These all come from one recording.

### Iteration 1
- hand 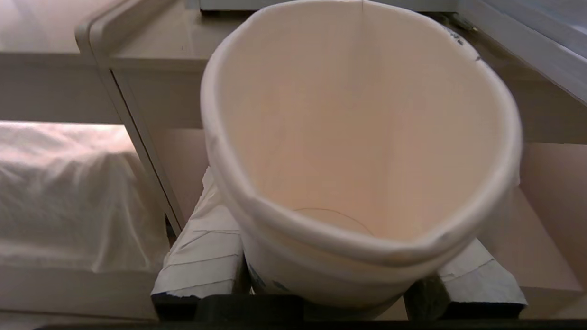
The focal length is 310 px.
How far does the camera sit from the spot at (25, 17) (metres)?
0.419
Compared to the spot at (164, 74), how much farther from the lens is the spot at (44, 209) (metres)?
0.345
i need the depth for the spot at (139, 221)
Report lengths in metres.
0.665
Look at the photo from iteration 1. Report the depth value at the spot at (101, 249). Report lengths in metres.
0.692
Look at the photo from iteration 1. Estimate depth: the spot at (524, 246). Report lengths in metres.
0.726

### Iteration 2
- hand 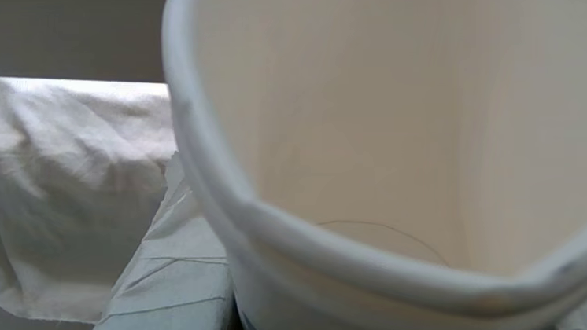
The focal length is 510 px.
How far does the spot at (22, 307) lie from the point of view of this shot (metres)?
0.735
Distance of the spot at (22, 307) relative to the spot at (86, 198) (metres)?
0.181

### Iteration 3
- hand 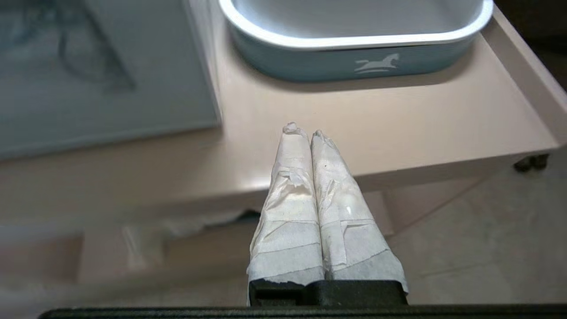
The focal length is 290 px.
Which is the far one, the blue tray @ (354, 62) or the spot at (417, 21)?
spot at (417, 21)
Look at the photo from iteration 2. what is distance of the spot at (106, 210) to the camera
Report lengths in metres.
0.719
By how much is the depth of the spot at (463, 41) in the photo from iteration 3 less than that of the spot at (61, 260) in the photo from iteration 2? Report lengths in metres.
0.395

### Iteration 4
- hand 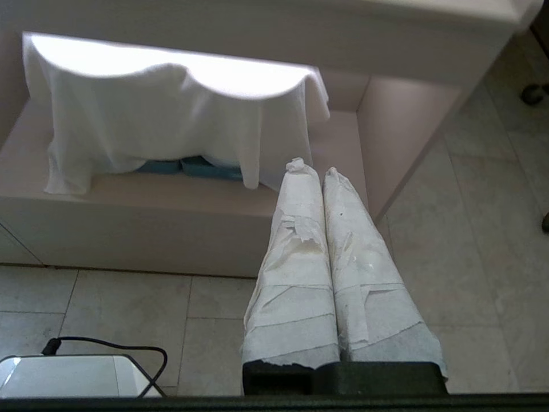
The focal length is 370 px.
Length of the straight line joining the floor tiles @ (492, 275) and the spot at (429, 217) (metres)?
0.293
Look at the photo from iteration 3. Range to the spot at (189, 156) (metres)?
0.317
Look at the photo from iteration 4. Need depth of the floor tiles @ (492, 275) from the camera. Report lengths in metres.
1.285
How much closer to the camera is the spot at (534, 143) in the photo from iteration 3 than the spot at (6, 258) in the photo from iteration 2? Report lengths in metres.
0.417
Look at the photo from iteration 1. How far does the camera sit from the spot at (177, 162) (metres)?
0.528
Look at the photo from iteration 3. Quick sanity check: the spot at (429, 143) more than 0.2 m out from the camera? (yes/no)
yes
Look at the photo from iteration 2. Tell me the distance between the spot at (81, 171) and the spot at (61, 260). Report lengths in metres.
0.143
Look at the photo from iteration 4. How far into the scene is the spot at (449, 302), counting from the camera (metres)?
1.211
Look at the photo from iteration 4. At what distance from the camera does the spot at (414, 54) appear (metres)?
0.452
